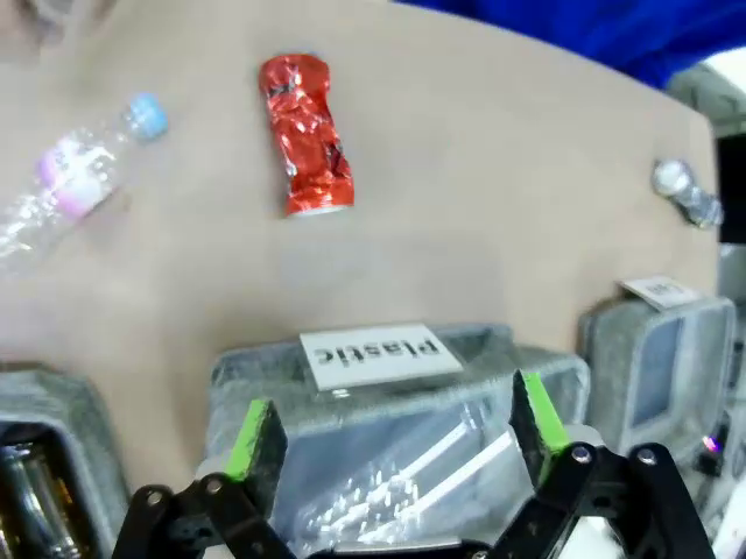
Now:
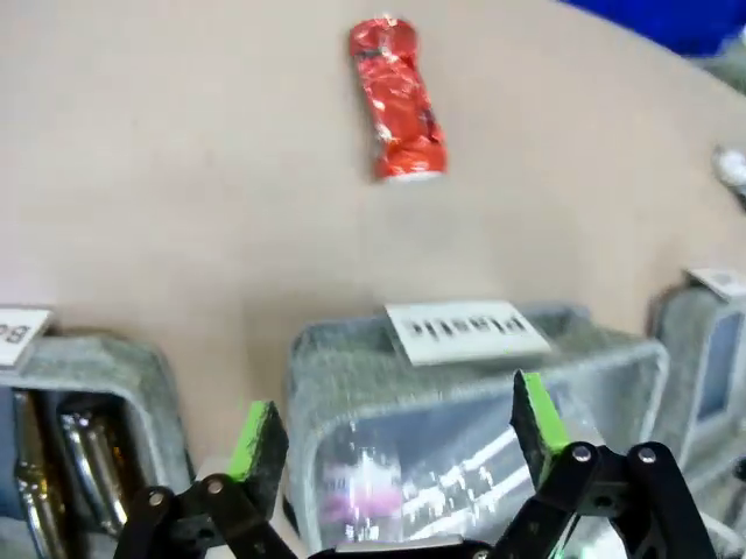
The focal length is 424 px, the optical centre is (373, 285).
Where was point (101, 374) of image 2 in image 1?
[35, 406]
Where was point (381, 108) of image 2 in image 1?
[288, 145]
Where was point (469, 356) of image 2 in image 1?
[375, 381]
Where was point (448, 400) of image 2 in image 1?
[346, 424]
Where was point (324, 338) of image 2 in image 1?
[240, 366]
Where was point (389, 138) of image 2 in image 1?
[295, 173]
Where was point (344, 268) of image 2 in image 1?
[257, 300]
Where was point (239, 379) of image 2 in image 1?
[165, 409]
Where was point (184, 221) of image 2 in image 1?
[107, 260]
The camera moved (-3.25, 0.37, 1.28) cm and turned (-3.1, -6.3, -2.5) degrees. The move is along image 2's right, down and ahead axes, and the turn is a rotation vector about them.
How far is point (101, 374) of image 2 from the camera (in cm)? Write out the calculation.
Match in image 1: (35, 406)
Lens distortion: too large to triangulate
Depth by eye ≈ 22.0 cm
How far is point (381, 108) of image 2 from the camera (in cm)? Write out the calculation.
Match in image 1: (288, 145)
Lens distortion: too large to triangulate
Depth by eye ≈ 27.7 cm
